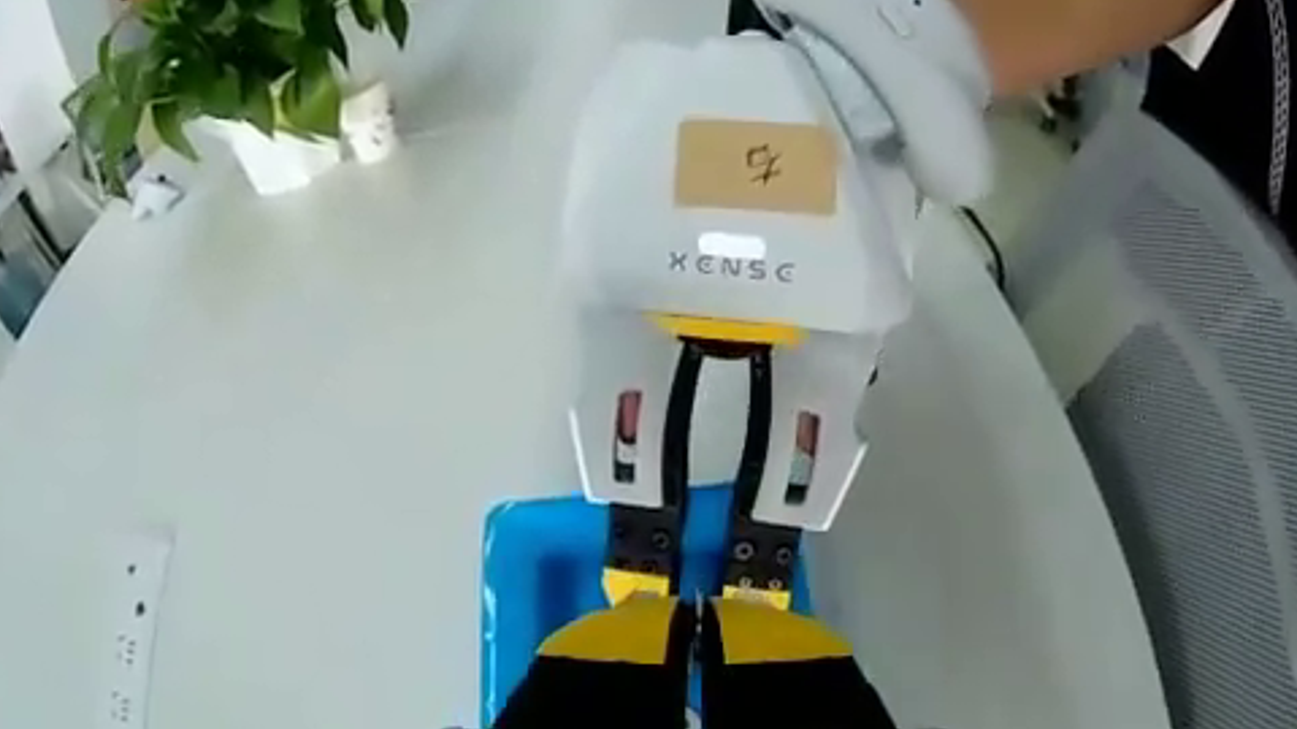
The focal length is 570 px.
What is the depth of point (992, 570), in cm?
23.7
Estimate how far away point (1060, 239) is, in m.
0.332
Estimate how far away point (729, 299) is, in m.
0.090
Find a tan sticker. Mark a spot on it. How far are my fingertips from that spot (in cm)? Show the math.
Where the fingertips would meet: at (704, 610), depth ≈ 11.6 cm
Tan sticker: at (737, 163), depth ≈ 8.8 cm
Ahead = object depth - fingertip depth = 8.8 - 11.6 = -2.8 cm
Right of the fingertips ≈ 0.4 cm
Down from the fingertips ≈ -8.7 cm
Distance = sqrt(ahead^2 + right^2 + down^2) = sqrt((-2.8)^2 + 0.4^2 + (-8.7)^2) = 9.1 cm
